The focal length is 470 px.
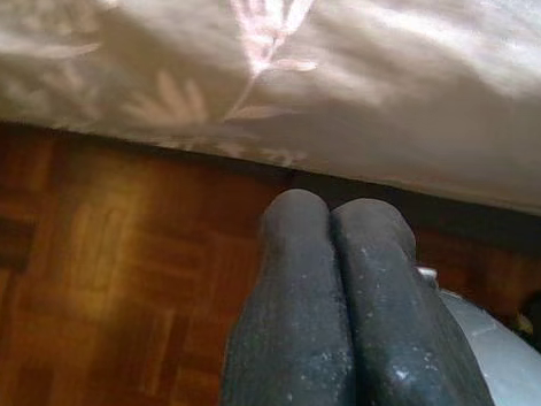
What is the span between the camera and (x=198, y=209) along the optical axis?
2.309ft

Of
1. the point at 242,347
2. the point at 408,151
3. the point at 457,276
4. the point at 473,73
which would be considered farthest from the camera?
the point at 457,276

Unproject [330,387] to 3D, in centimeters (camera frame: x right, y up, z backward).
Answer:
(0.7, -2.2, -5.5)

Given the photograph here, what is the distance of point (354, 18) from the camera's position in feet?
0.810

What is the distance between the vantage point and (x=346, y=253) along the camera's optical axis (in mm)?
73

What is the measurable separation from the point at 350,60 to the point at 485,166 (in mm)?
109

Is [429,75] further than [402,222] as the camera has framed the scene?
Yes

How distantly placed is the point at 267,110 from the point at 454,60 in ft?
0.360

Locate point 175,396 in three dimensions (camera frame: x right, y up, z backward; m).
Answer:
(-0.145, -0.294, -0.715)

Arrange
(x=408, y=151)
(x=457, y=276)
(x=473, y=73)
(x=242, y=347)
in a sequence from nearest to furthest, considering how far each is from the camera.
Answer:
1. (x=242, y=347)
2. (x=473, y=73)
3. (x=408, y=151)
4. (x=457, y=276)

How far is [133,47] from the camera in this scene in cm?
27.6

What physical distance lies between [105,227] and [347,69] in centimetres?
56.9

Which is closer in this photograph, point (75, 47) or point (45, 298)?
point (75, 47)

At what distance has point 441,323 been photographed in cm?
5.9

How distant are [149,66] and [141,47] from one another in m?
0.012

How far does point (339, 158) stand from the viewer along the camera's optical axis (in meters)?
0.312

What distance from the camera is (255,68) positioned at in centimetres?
26.4

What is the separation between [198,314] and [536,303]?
0.492 metres

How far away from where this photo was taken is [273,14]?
0.837ft

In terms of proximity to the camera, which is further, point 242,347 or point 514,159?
point 514,159

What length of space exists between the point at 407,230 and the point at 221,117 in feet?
0.754

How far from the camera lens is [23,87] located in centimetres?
31.7

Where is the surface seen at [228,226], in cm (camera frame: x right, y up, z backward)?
(-6.3, -3.4, -69.8)
